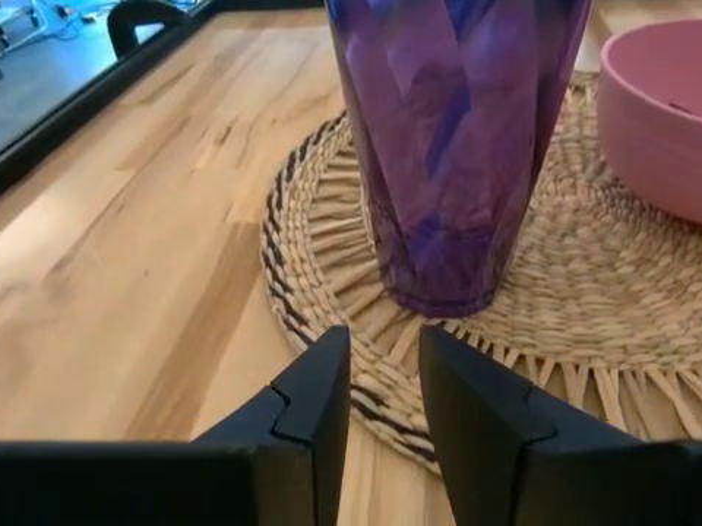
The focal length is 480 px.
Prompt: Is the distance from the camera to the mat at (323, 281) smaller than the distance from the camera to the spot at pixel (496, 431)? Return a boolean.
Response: False

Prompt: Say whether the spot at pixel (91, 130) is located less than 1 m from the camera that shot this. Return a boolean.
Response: True

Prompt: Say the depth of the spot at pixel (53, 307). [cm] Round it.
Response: About 27 cm.

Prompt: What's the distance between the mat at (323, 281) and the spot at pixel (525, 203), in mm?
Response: About 114 mm.

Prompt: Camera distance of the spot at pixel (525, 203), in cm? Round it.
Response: About 19 cm.

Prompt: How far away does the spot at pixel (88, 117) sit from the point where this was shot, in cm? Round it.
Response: About 45 cm.

